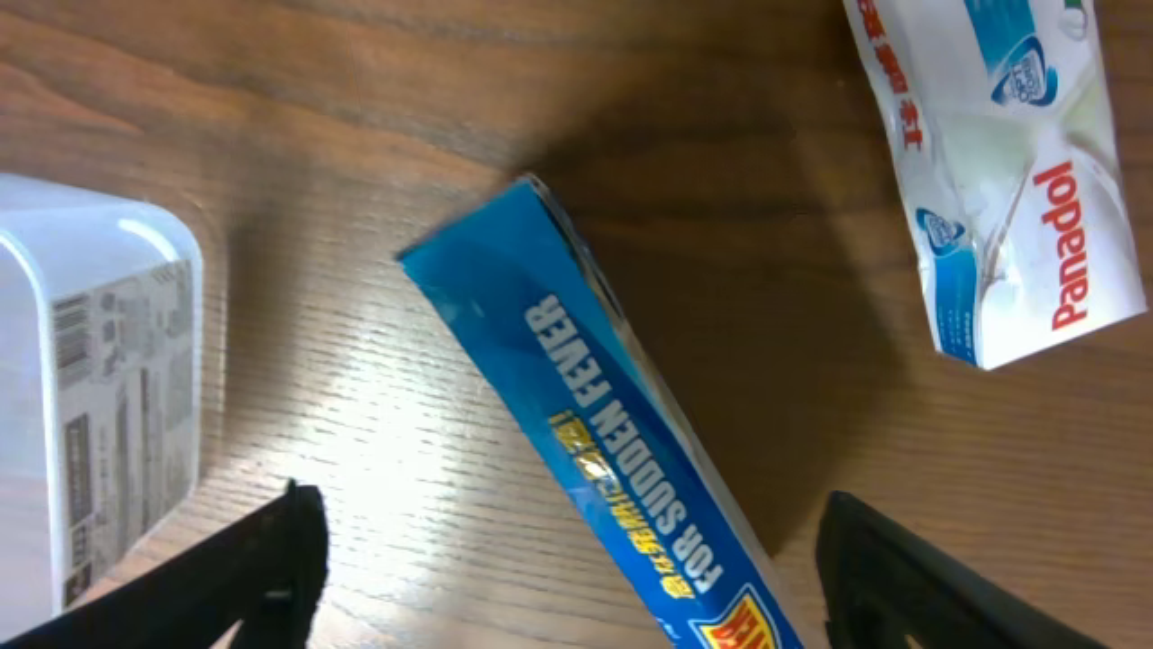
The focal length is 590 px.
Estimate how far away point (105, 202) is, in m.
0.191
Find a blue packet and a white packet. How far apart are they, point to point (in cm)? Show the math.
Blue packet: at (507, 276), depth ≈ 8.9 cm
White packet: at (982, 65), depth ≈ 14.5 cm
Difference across the image ≈ 12.7 cm
Depth difference = 14.5 - 8.9 = 5.6 cm
Distance = sqrt(difference across the image^2 + depth difference^2) = sqrt(12.7^2 + 5.6^2) = 13.9 cm
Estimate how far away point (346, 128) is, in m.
0.185
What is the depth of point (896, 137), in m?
0.169
